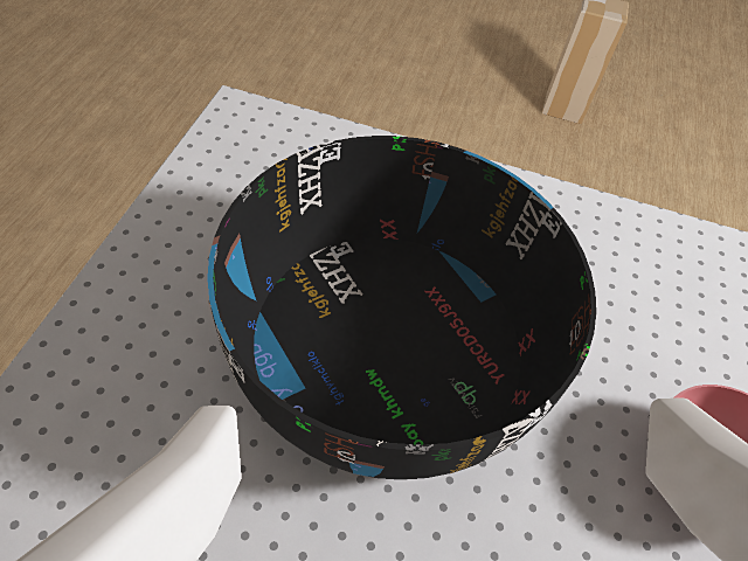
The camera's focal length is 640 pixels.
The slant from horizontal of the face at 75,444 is 0 degrees.
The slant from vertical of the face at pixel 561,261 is 2 degrees.
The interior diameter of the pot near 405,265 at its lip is 19.4 centimeters.
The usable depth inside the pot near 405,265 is 7.5 centimeters.
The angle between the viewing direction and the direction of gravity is 37 degrees.
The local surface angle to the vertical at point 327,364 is 90 degrees.
